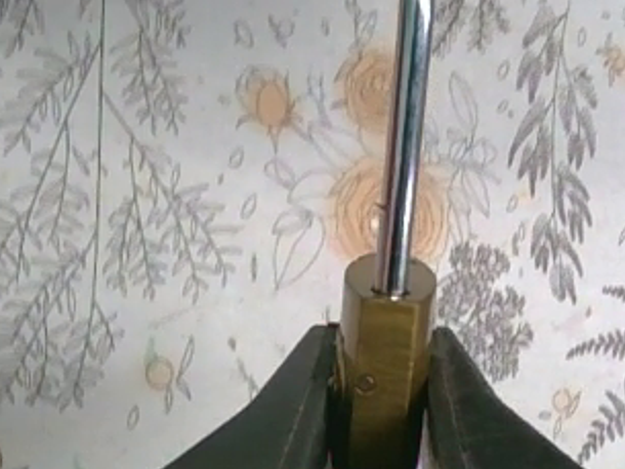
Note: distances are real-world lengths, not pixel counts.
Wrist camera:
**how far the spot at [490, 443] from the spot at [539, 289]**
22.3 centimetres.

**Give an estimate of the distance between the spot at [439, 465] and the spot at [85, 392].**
18.8 centimetres.

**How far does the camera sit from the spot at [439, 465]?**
9.0 centimetres.

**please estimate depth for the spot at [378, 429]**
11.2 centimetres.

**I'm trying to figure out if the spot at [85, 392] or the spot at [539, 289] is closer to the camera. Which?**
The spot at [85, 392].

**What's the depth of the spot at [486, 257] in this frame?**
30.1 centimetres.

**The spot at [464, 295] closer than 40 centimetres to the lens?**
Yes.

